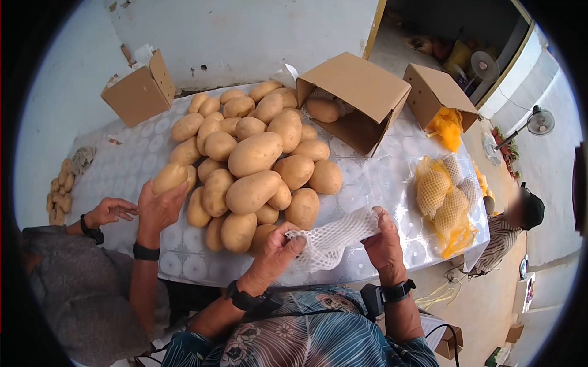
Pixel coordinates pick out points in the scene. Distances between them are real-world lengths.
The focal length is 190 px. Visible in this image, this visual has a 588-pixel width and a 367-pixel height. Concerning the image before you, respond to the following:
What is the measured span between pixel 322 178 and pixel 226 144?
0.237 meters

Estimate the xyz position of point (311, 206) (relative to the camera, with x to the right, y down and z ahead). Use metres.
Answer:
(0.023, 0.038, 0.417)

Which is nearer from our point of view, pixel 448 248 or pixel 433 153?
pixel 448 248

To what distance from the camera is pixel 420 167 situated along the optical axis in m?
0.504

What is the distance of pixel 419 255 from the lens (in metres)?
0.421

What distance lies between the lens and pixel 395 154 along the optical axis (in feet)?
1.777

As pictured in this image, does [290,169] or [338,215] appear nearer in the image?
[290,169]

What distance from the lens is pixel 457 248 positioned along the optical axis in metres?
0.413

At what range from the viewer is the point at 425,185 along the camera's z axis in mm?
443

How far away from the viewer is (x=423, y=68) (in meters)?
0.520

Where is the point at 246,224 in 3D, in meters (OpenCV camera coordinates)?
(-0.108, 0.070, 0.360)

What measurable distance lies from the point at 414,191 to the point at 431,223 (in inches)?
4.45

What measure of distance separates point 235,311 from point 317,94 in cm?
59.9

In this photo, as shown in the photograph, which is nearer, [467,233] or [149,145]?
[467,233]

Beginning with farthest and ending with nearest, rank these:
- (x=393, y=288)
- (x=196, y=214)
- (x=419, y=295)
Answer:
(x=419, y=295) > (x=196, y=214) > (x=393, y=288)

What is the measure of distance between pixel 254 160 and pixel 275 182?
60mm

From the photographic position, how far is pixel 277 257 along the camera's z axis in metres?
0.283

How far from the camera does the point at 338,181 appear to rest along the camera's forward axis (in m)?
0.442

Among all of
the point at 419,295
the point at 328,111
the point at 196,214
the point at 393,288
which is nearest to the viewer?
the point at 393,288

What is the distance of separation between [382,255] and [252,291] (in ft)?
0.783

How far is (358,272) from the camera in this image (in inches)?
16.06

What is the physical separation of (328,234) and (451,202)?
0.394 metres

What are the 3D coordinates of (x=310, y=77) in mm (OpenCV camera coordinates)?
(25, -306, 450)
